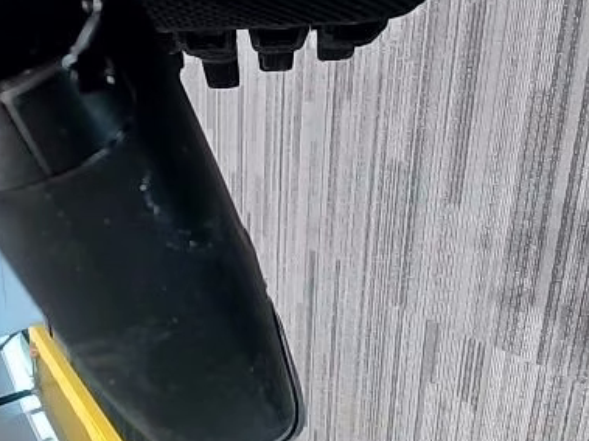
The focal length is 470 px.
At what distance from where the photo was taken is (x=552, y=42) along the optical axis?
594 millimetres

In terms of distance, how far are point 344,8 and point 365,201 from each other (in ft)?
2.52

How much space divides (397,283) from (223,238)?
2.536 ft

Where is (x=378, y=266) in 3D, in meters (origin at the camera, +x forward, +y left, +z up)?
(0.835, -0.139, -0.076)

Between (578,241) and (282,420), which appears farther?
(578,241)

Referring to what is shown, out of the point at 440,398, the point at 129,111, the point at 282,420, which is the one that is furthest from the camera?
the point at 440,398

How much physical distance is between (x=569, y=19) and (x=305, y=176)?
0.47 meters

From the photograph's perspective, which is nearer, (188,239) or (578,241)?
(188,239)

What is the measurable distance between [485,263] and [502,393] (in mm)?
184

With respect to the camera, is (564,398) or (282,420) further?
(564,398)

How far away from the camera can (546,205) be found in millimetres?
633

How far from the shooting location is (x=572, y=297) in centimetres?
63.1

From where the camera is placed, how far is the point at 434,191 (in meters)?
0.74

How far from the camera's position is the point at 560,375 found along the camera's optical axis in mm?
656

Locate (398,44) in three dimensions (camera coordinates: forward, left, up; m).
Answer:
(0.740, -0.158, 0.274)

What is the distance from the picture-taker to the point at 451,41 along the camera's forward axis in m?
0.68

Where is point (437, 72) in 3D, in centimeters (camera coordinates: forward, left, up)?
(70.2, -20.3, 21.6)

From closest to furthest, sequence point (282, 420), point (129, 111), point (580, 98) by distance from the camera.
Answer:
point (129, 111) < point (282, 420) < point (580, 98)

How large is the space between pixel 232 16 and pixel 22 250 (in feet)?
0.16

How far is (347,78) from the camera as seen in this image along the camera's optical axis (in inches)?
32.21

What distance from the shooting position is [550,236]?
0.64 m

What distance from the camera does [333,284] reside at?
914 mm
